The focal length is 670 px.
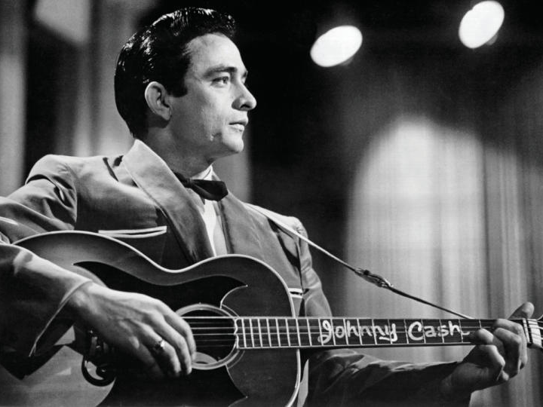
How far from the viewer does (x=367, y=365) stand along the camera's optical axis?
2432 millimetres

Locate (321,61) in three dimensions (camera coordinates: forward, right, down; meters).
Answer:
(2.54, 0.19, -0.54)

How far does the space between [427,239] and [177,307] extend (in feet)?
3.27

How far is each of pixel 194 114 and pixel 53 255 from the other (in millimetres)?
693

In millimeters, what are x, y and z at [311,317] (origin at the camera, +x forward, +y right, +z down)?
(2381, 142, 408)

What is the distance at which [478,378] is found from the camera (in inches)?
96.7

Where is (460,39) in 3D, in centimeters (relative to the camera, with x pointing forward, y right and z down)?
(260, 74, -64)

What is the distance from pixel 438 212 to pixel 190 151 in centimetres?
98

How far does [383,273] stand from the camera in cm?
252

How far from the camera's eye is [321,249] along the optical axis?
2490 millimetres

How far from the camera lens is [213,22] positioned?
2494 mm

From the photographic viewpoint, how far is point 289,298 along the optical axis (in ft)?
7.78

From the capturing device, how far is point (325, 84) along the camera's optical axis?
2.54 m

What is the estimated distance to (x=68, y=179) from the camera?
235cm

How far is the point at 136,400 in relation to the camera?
2244mm

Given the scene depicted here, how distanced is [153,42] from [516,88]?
1.41m

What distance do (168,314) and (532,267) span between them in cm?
140

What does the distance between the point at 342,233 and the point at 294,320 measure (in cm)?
39
